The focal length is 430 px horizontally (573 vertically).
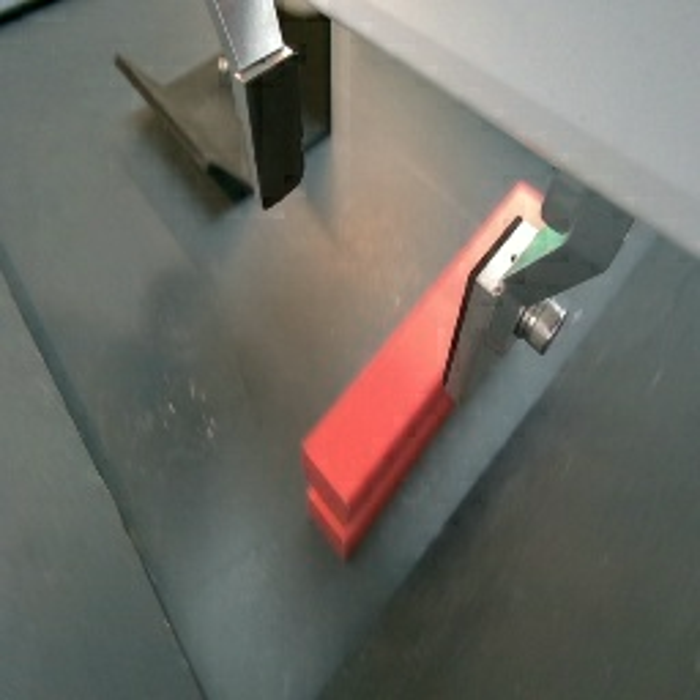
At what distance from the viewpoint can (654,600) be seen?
0.12m

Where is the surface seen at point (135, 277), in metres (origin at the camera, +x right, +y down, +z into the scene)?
(-0.131, -0.034, 0.268)

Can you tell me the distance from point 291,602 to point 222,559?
0.04m

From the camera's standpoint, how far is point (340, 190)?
0.30m

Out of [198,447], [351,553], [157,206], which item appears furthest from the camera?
[157,206]

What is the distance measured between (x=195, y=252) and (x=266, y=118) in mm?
144

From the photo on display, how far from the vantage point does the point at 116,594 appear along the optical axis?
17.2cm

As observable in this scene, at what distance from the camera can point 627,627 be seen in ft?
0.40

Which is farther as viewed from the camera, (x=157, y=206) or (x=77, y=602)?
(x=157, y=206)

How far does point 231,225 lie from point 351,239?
82 millimetres

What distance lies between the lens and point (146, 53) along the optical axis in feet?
1.22

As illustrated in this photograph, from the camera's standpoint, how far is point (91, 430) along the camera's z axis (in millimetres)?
225

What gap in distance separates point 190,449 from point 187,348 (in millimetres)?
48

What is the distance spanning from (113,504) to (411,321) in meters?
0.15

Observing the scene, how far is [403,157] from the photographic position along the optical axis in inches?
12.52

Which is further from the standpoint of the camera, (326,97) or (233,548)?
(326,97)

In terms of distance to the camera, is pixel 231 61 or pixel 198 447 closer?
pixel 231 61

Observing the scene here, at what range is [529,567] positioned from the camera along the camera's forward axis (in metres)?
0.16

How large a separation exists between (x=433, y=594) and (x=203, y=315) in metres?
0.17

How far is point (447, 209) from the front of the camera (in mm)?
296

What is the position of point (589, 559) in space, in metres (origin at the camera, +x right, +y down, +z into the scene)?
(0.085, 0.054, 0.145)

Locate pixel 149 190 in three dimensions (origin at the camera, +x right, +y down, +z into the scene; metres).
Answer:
(-0.137, -0.085, 0.301)

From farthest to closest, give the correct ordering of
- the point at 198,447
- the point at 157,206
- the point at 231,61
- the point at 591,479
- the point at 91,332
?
the point at 157,206
the point at 91,332
the point at 198,447
the point at 591,479
the point at 231,61
